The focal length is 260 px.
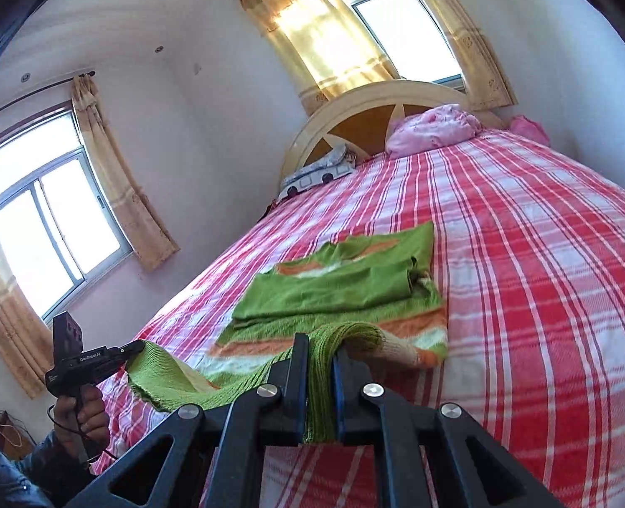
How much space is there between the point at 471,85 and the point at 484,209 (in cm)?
144.4

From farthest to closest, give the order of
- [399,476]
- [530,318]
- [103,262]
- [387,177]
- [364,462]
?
[103,262]
[387,177]
[530,318]
[364,462]
[399,476]

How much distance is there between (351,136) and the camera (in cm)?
174.6

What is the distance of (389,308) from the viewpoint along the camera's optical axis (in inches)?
12.19

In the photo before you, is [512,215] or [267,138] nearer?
[512,215]

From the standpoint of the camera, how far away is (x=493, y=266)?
28.5 centimetres

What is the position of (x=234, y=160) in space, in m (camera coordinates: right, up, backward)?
(-0.751, 0.906, -2.288)

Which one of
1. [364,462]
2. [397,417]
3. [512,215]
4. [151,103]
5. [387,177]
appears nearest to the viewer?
[397,417]

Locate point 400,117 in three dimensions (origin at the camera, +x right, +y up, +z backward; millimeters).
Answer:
(598, 953, -1530)

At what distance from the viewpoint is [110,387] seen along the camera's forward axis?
509 mm

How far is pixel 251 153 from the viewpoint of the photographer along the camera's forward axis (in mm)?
2189

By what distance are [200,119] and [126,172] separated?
109.0 cm

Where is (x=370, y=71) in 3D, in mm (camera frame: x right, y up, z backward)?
(409, 1322, -1472)

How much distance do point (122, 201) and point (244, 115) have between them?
50.05 inches

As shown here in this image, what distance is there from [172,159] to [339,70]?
1.53 m

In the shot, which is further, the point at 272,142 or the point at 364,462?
the point at 272,142

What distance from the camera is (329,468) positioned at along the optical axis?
6.52 inches

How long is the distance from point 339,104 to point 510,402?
1933mm

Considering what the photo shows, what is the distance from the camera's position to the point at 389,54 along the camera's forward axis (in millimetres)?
1399

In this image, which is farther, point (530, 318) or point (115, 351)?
point (115, 351)

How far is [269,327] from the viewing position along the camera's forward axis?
396 millimetres

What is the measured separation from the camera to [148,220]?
1518mm

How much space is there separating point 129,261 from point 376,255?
1758 millimetres
